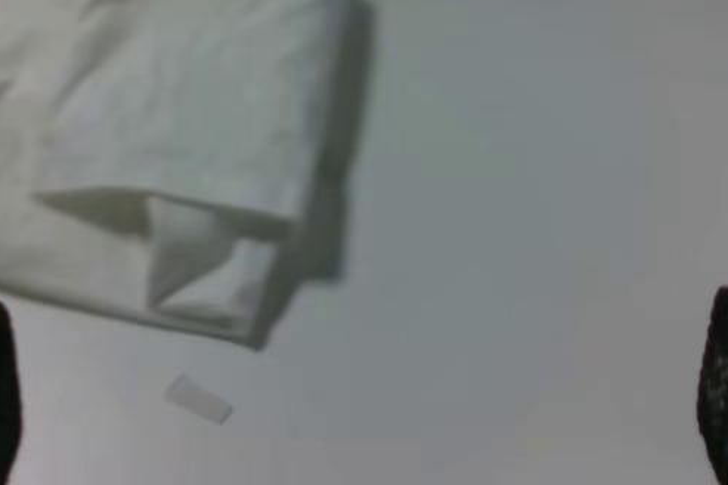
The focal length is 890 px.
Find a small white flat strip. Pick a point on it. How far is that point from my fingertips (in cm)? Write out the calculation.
Where the fingertips would meet: at (357, 364), depth ≈ 12.0 cm
Small white flat strip: at (197, 401), depth ≈ 35.5 cm
Forward = object depth - fingertip depth = 35.5 - 12.0 = 23.5 cm
Right of the fingertips ≈ -5.5 cm
Down from the fingertips ≈ 7.4 cm
Straight-line distance = √(forward² + right² + down²) = √(23.5² + (-5.5)² + 7.4²) = 25.2 cm
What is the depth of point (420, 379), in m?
0.35
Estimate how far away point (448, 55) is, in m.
0.48
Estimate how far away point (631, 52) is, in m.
0.47
